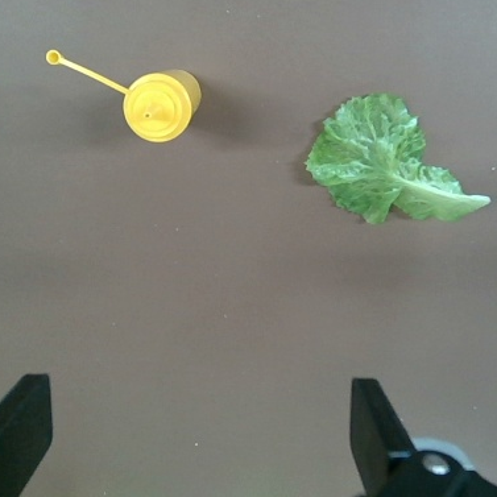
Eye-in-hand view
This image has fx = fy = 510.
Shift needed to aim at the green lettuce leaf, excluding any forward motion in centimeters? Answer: Depth aside, aligning with the green lettuce leaf needs a move of 13.5 centimetres to the right and 6.7 centimetres up.
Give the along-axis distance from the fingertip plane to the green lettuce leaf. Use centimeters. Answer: For the fingertips to be even with the green lettuce leaf, the arm must advance 33.5 centimetres.
